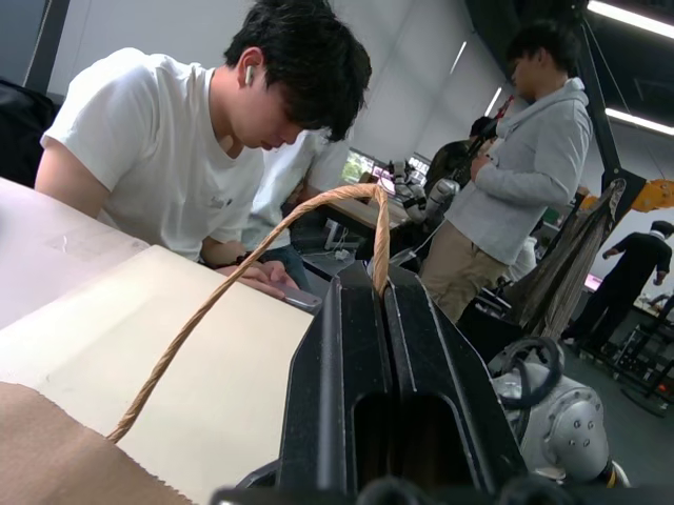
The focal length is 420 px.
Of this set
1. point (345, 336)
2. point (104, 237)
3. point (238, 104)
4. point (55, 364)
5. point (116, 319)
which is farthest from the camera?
point (238, 104)

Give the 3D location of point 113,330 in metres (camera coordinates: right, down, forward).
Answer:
(-0.213, 0.072, 0.391)

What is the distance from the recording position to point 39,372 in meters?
0.31

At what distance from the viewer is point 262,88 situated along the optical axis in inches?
25.90

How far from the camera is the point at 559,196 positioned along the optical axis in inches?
49.93

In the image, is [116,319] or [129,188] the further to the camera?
[129,188]

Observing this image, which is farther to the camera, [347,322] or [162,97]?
[162,97]

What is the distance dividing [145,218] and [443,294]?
1.06 meters

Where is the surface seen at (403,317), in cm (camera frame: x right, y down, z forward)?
(1.1, 1.1, 7.1)

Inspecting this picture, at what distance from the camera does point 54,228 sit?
0.51 m

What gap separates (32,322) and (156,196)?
409mm

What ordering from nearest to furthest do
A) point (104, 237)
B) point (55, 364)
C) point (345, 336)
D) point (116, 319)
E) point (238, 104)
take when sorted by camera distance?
1. point (345, 336)
2. point (55, 364)
3. point (116, 319)
4. point (104, 237)
5. point (238, 104)

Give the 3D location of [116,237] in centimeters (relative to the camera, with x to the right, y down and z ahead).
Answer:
(-30.3, -2.5, 56.4)

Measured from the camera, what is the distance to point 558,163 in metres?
1.25

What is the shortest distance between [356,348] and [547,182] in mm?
1380

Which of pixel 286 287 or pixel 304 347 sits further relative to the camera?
pixel 286 287

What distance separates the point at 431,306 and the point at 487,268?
145.9cm

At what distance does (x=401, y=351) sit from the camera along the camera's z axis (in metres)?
0.07

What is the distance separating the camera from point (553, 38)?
1.32 metres

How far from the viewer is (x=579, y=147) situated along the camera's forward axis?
49.59 inches

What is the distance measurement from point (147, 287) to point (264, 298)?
0.543ft

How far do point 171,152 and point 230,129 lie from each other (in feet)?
0.37

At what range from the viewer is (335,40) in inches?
24.67
